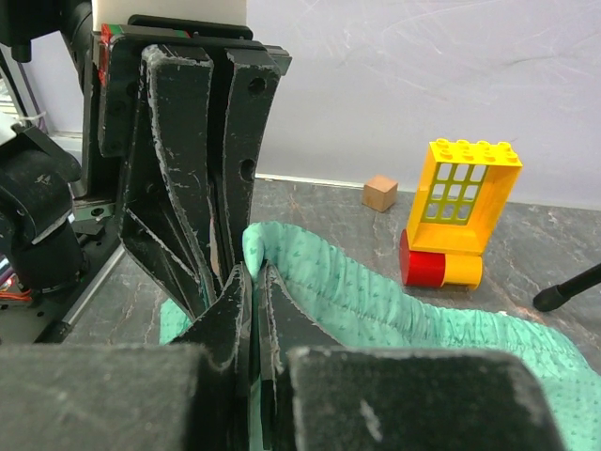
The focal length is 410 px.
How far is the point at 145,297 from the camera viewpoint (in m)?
0.382

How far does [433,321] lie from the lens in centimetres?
25.8

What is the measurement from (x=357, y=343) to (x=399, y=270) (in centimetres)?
25.4

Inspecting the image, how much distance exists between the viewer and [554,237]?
470 mm

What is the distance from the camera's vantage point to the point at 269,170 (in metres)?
0.648

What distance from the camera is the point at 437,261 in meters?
0.383

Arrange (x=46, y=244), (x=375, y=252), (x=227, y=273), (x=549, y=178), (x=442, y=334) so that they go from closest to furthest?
(x=227, y=273) < (x=442, y=334) < (x=46, y=244) < (x=375, y=252) < (x=549, y=178)

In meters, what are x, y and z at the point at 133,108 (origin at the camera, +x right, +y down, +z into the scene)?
(-0.060, -0.042, 0.140)

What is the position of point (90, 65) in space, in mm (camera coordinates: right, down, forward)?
(-74, -56, 136)

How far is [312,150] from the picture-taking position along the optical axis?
61.5cm

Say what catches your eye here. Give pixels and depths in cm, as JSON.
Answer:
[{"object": "green gathered hem", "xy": [391, 310], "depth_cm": 19.8}]

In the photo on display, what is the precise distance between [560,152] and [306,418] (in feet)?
2.057

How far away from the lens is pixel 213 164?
0.510 ft

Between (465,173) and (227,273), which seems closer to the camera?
(227,273)

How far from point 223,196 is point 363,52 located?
43.1 cm

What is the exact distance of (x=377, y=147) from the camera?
23.34 inches

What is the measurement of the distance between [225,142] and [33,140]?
0.816 ft

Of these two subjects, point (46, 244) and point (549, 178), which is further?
point (549, 178)
